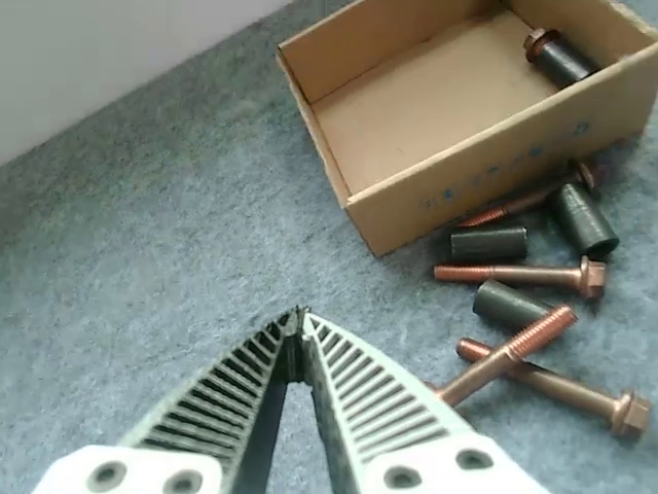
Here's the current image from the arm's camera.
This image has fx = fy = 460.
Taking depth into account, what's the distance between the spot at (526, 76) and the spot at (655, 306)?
The distance is about 15.1 cm.
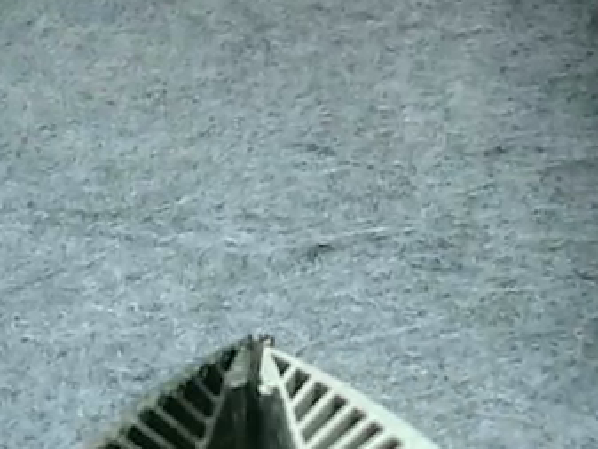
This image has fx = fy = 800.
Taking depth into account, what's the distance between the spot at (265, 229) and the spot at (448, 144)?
The distance is about 5.9 cm.
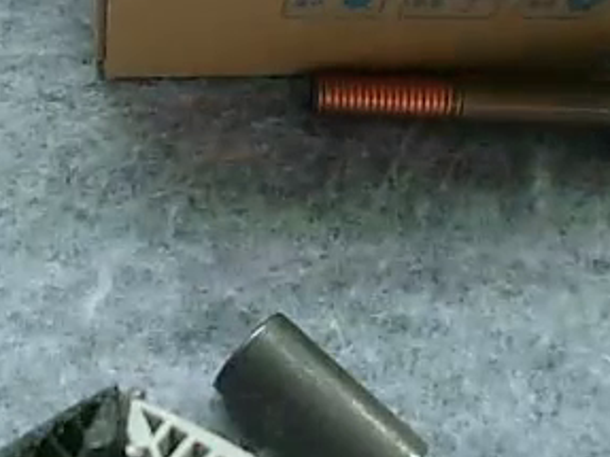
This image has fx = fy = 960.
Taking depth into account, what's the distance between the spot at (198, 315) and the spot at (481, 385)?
The distance is about 5.4 cm.
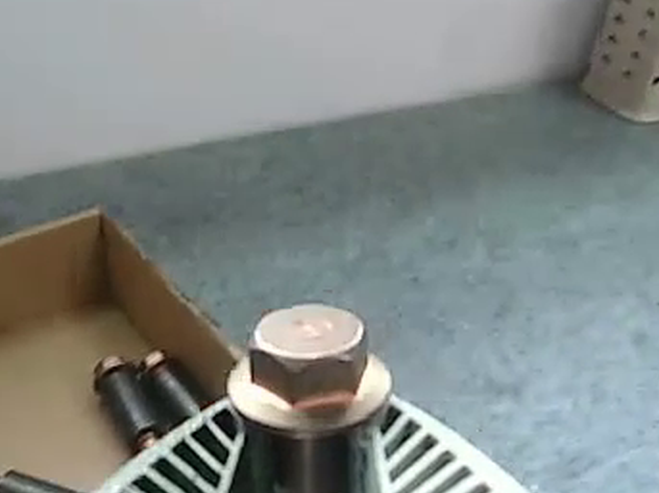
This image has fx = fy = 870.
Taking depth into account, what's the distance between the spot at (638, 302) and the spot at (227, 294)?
The distance is about 23.5 cm.
